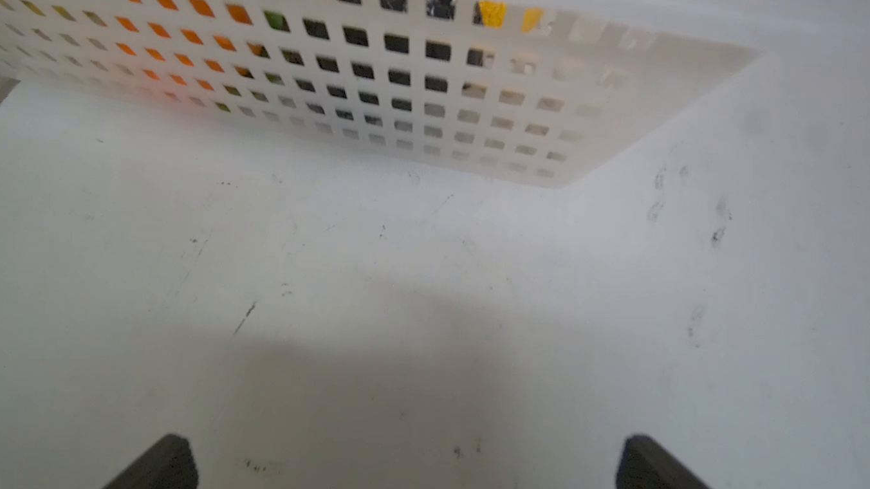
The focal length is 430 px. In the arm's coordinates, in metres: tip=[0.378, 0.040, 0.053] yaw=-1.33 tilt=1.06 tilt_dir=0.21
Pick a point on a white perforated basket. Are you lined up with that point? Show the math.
White perforated basket: at (291, 59)
Where the gripper would land, going straight down: (397, 482)
Offset right in the picture ~ -0.037 m
Offset up in the picture ~ 0.109 m
Picture right, in the arm's axes = (cos(yaw), sin(yaw)) = (cos(-1.33), sin(-1.33)) = (0.238, -0.971)
Picture up, in the arm's axes = (-sin(yaw), cos(yaw)) = (0.971, 0.238)
Move = offset right * picture right + offset up * picture up = -0.037 * (0.238, -0.971) + 0.109 * (0.971, 0.238) = (0.097, 0.062) m
Target = tip + move = (0.378, 0.040) + (0.097, 0.062) = (0.475, 0.102) m
Distance to move = sqrt(0.097**2 + 0.062**2) = 0.115 m
Lined up (within 0.02 m)? 0.115 >= 0.02, so no
